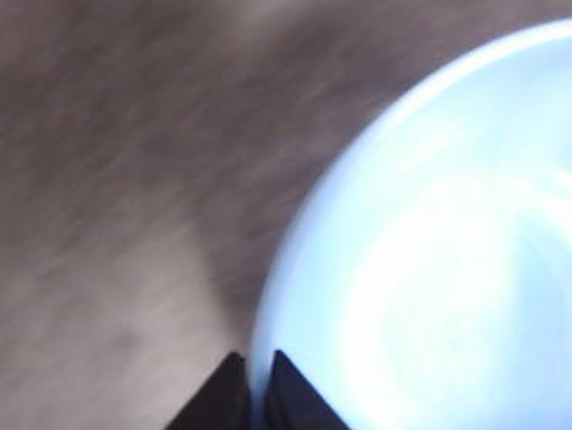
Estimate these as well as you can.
The blue bowl near column 510, row 328 nearer to the lens than pixel column 234, row 384?
Answer:
no
Pixel column 334, row 258 nearer to the lens than pixel column 323, row 114?
Answer:
yes
Pixel column 268, row 421 nearer to the lens than pixel column 330, row 72?
Answer:
yes
Need depth of pixel column 0, row 309 from the camera. A rough figure will do. Tell me briefly.
Answer:
Pixel column 0, row 309 sits about 17cm away.
